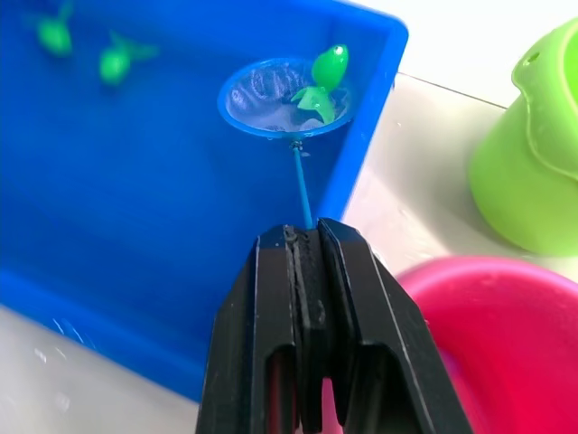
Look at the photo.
What distance is the spot at pixel [376, 306] from the camera at?
(1) 2.9 cm (2) 6.1 cm (3) 12.8 cm
Answer:
2
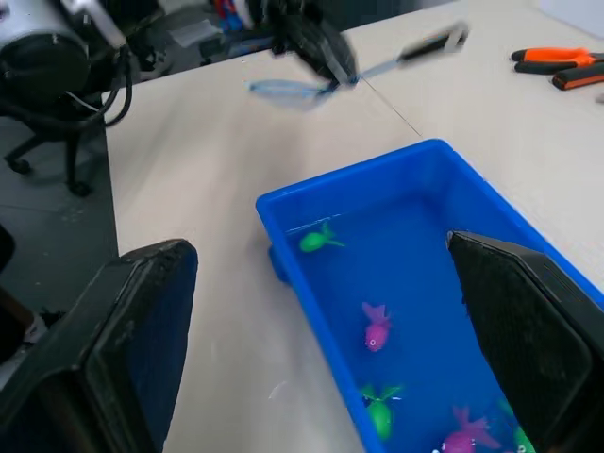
What distance is the spot at pixel [265, 344] from the camera at?
(1) 32.2 cm (2) 68.0 cm (3) 15.3 cm (4) 143.6 cm
Answer:
1
